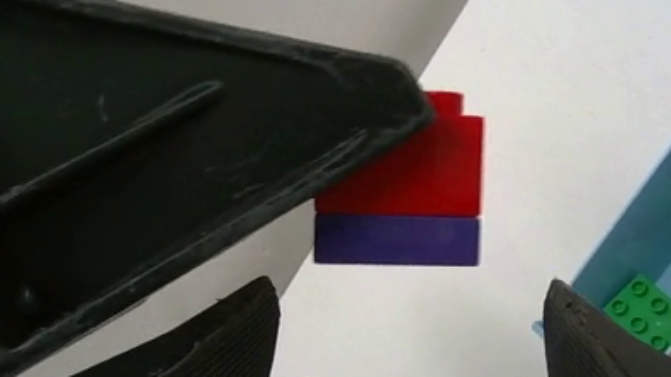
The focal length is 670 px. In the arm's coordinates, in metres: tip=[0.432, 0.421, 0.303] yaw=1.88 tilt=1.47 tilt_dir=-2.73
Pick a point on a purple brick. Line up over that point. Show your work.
Purple brick: pixel (347, 238)
Spot straight below the gripper: (409, 296)
Error right in the picture ≈ 0.012 m (as if seen from straight overhead; perspective puts the point's pixel left of the landing spot)
Error up in the picture ≈ -0.002 m
Picture right, in the arm's axes = (cos(yaw), sin(yaw)) = (cos(1.88), sin(1.88)) = (-0.304, 0.953)
Picture up, in the arm's axes = (-sin(yaw), cos(yaw)) = (-0.953, -0.304)
Move = error right × picture right + error up × picture up = 0.012 × (-0.304, 0.953) + (-0.002) × (-0.953, -0.304) = (-0.002, 0.012) m
Target = tip + move = (0.432, 0.421) + (-0.002, 0.012) = (0.430, 0.433) m
Distance to move = √((-0.002)² + 0.012²) = 0.012 m
Lined up to begin with (within 0.02 m)? 0.012 < 0.02, so yes
